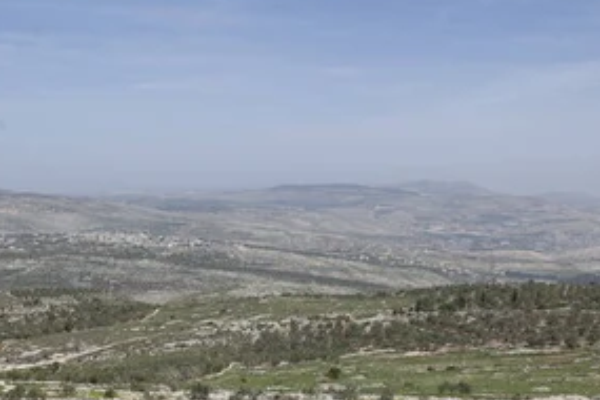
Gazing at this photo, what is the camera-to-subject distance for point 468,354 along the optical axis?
57.2m

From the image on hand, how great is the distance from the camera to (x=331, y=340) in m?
66.1

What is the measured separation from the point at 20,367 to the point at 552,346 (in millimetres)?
43962

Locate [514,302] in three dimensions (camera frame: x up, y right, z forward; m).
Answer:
(-9.59, 19.89, 71.74)

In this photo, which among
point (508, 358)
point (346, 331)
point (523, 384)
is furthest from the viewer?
point (346, 331)

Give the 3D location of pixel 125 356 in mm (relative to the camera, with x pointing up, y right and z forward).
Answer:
(-14273, -15801, 68886)

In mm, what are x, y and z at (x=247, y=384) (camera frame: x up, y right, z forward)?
(-12268, -3497, 50597)

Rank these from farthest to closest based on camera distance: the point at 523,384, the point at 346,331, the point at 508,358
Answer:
the point at 346,331 → the point at 508,358 → the point at 523,384

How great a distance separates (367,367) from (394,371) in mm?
2984

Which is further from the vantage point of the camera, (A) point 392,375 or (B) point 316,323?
(B) point 316,323

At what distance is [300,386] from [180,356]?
19.0 m

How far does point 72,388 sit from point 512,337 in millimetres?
33940

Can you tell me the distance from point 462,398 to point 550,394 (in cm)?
559

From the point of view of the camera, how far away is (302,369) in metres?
55.3

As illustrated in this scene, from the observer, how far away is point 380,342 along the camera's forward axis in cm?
6361

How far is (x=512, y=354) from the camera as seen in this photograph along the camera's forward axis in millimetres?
55511

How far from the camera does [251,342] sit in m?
70.0

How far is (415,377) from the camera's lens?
160 feet

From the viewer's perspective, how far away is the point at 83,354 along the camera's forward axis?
72261 millimetres

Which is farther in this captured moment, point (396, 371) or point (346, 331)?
point (346, 331)

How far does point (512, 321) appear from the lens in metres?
63.8

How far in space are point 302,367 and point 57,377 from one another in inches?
681
